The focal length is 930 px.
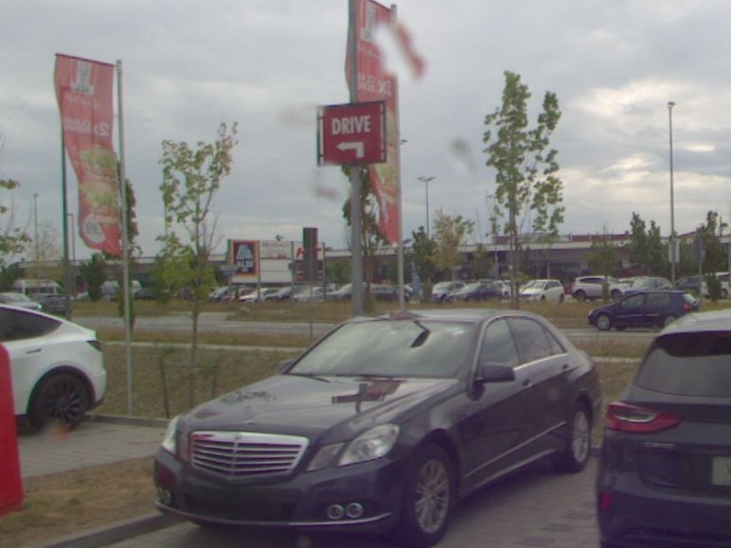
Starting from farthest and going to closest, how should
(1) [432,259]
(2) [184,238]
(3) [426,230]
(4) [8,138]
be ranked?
(3) [426,230]
(1) [432,259]
(4) [8,138]
(2) [184,238]

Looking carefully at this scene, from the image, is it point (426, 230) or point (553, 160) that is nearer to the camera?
point (553, 160)

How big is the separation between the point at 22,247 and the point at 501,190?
13.8m

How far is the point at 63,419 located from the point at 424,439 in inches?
304

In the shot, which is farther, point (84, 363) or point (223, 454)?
point (84, 363)

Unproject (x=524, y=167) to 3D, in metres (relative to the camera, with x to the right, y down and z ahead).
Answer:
(2.35, -1.53, 13.56)

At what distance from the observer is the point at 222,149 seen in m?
18.1

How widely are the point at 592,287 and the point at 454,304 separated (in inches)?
530

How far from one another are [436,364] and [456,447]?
2.53 metres

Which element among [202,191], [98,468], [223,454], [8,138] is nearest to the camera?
[223,454]

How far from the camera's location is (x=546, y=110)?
1341 cm

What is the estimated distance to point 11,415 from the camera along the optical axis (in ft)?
22.3

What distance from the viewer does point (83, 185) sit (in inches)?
801

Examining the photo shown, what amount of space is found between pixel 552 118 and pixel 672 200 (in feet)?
124

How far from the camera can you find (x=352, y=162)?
34.9 feet

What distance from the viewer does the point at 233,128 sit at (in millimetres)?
18195

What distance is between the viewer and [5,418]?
22.1ft

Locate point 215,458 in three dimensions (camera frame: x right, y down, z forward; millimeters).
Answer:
(-868, 1062, 5746)

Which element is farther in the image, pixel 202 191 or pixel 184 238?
pixel 184 238

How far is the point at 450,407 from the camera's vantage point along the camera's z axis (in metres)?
6.12

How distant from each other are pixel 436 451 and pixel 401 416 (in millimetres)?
317

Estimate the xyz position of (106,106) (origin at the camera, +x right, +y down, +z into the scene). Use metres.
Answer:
(-5.41, -3.45, 21.33)

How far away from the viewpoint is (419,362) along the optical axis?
8.87m
